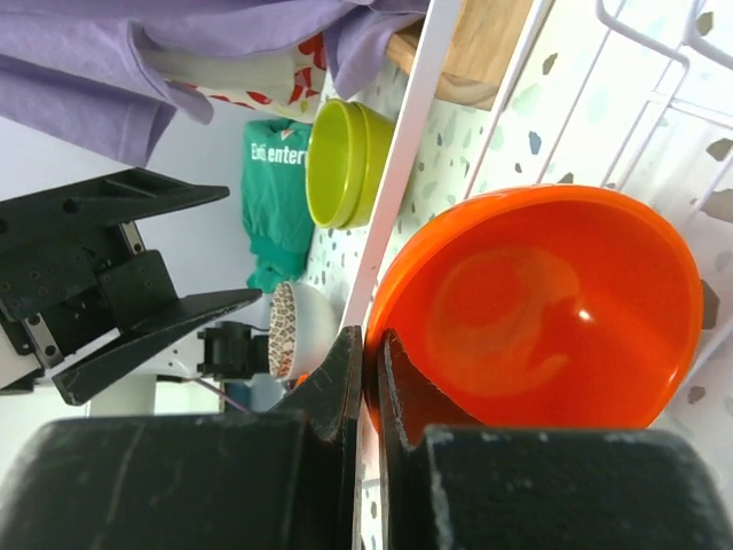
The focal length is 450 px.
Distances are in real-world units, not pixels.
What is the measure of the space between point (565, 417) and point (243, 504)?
0.163 metres

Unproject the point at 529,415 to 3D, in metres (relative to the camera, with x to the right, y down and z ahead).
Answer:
(0.060, 0.052, 0.173)

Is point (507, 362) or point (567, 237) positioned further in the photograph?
point (507, 362)

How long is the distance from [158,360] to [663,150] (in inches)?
24.37

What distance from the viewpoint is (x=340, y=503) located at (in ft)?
0.196

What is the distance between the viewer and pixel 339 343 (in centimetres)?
12.4

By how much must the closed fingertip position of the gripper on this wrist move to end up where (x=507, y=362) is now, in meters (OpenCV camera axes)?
(0.055, 0.015, 0.032)

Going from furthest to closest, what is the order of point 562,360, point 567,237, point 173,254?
point 173,254, point 562,360, point 567,237

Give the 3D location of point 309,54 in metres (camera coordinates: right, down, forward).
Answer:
(-0.066, -0.227, 0.446)

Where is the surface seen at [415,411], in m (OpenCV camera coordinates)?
(0.007, 0.023, 0.079)

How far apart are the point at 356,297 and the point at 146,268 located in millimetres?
187

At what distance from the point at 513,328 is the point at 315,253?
51.1cm

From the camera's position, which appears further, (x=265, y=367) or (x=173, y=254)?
(x=173, y=254)

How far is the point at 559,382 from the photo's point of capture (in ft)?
0.570

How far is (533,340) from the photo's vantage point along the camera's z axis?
0.180 metres

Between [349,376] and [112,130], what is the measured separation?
354 millimetres

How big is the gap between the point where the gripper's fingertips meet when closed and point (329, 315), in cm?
38.7

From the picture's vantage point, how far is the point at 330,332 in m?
0.525

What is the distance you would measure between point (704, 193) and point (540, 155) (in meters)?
0.096

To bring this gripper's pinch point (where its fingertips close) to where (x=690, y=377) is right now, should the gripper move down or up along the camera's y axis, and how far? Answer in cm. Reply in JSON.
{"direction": "down", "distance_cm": 2.0}

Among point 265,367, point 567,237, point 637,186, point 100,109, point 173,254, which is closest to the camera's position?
point 567,237

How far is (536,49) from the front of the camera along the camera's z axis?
0.260m

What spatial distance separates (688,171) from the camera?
17.9 centimetres

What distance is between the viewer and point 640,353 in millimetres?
155

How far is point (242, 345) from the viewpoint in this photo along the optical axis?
671 millimetres

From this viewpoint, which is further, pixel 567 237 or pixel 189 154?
pixel 189 154

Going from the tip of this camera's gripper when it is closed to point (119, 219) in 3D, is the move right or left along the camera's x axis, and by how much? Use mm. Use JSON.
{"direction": "left", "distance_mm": 142}
